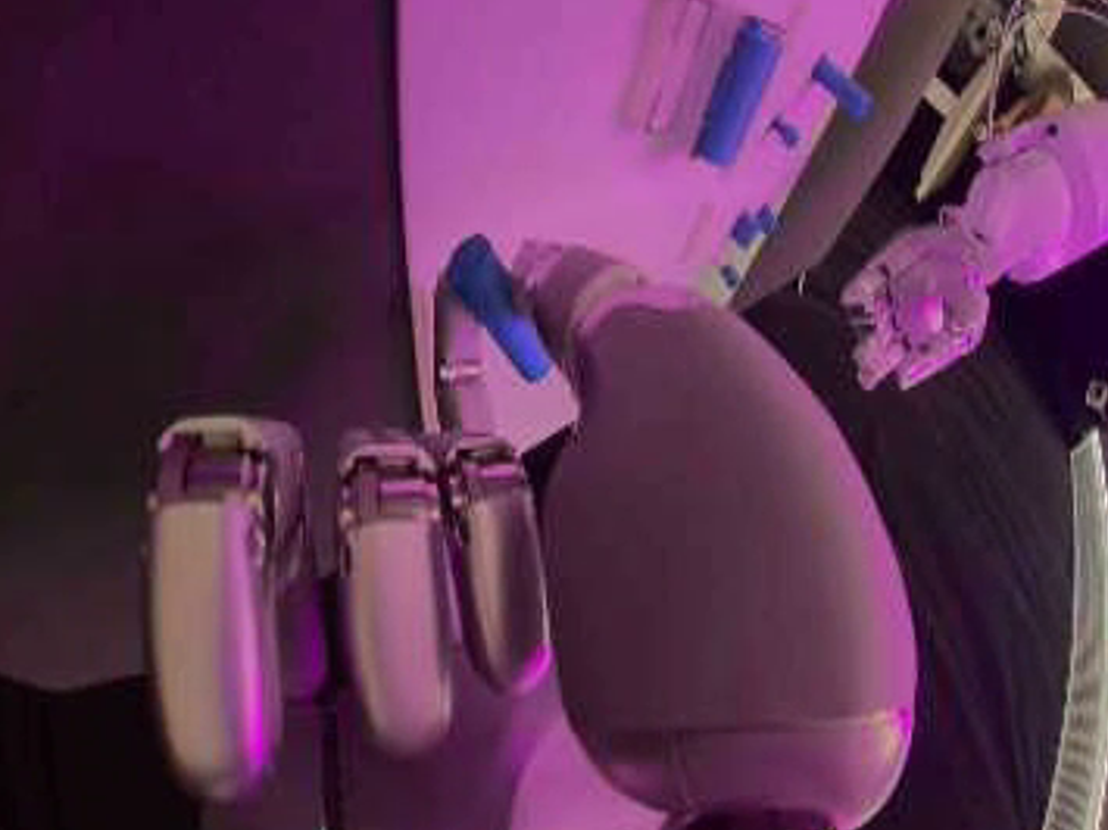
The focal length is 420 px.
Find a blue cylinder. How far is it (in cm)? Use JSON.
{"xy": [750, 60], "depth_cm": 16.1}
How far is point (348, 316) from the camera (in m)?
0.175
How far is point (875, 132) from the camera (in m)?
0.416
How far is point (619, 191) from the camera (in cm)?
22.1
